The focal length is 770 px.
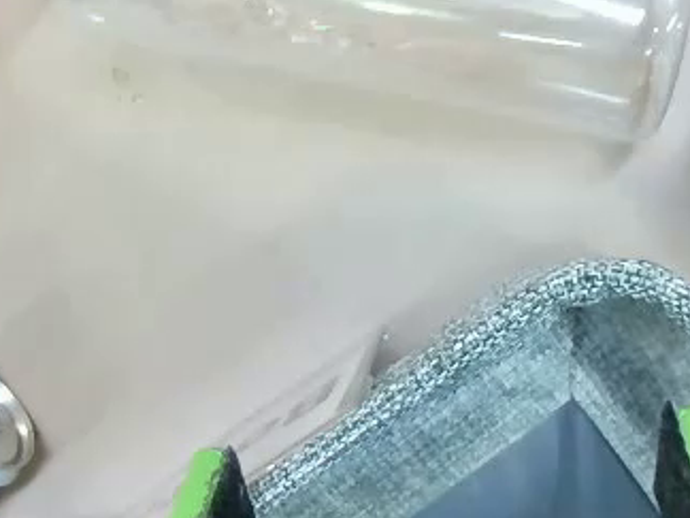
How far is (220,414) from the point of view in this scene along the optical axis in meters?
0.26

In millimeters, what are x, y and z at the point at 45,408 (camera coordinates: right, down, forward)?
(-113, 57, 275)

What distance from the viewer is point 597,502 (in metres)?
0.22

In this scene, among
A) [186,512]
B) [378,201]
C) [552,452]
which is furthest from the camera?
[378,201]

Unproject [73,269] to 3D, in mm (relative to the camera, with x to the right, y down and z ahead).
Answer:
(-101, 4, 276)

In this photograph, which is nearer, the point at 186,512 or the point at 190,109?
the point at 186,512

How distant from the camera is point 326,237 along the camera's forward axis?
0.25m

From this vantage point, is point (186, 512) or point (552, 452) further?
point (552, 452)

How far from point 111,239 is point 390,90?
114 mm

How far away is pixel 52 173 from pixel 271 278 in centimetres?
9.9

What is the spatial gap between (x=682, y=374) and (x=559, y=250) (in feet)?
0.25

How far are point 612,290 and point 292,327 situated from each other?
0.13 metres

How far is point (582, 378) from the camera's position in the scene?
21.9cm

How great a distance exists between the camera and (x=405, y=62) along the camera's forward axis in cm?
24.4

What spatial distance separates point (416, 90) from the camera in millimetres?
250

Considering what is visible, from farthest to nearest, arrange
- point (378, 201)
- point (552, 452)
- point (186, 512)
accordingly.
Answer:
point (378, 201)
point (552, 452)
point (186, 512)

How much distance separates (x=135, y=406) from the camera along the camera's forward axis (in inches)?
10.47

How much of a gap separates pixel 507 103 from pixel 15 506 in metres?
0.24

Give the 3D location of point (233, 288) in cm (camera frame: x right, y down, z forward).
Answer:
(-3.8, 1.0, 26.0)

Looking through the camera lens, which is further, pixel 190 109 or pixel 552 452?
pixel 190 109

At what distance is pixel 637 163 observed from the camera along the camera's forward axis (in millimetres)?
232

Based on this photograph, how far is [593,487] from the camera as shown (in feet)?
0.72

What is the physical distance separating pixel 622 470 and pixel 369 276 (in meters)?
0.10
